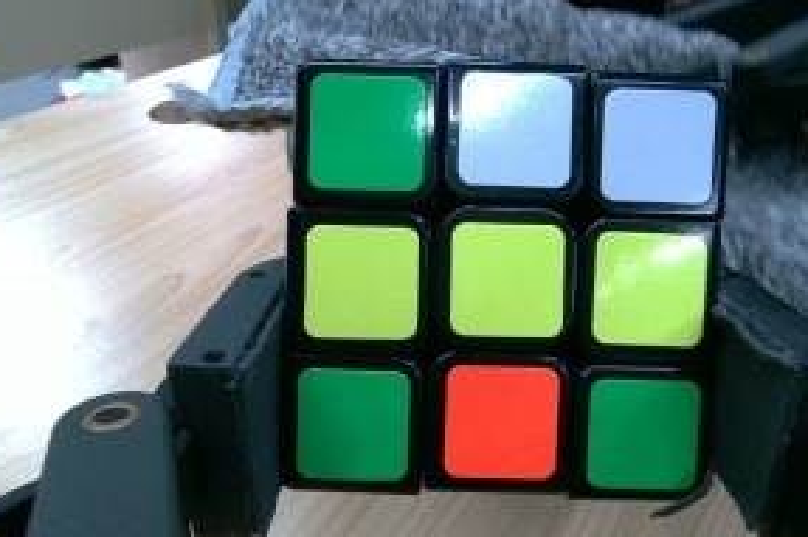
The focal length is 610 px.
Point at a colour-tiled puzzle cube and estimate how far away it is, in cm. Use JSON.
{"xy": [508, 212], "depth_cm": 8.3}
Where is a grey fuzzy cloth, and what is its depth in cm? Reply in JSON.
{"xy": [350, 15], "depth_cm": 14.7}
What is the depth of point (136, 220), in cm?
31.9
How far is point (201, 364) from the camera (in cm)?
7.1
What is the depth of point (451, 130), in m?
0.082
